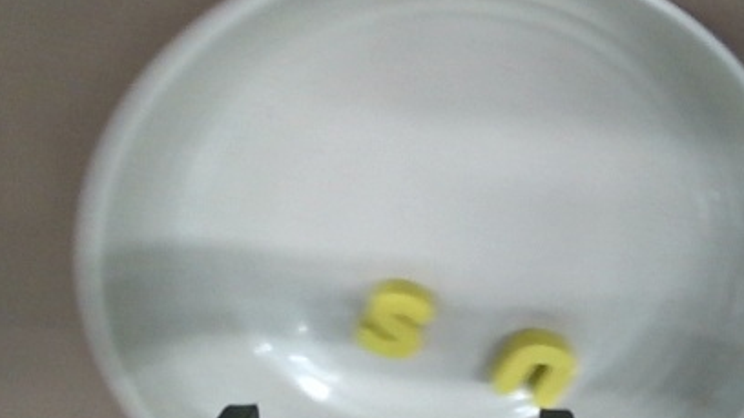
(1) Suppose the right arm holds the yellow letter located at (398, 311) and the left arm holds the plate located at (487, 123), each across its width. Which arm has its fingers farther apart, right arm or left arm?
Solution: left arm
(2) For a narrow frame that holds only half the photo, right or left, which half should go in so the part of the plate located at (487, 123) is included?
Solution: right
